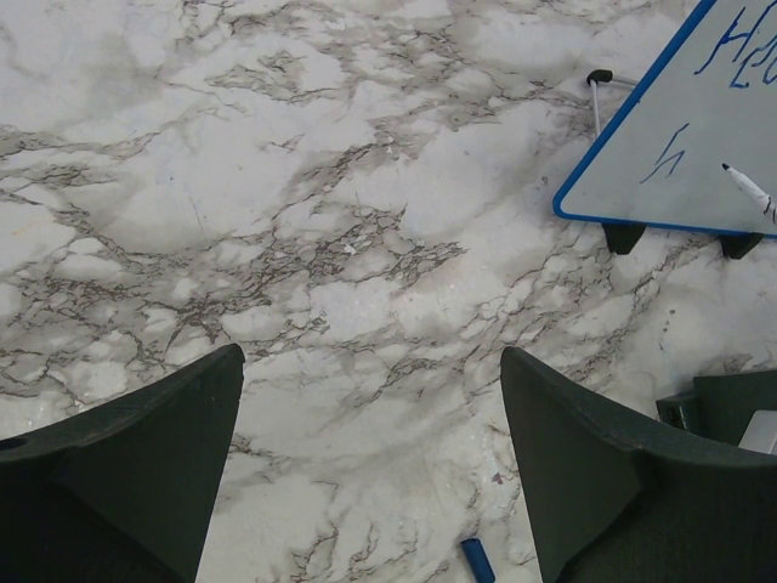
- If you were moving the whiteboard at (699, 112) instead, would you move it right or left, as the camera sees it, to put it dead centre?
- left
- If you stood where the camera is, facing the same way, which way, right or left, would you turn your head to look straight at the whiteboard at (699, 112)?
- right
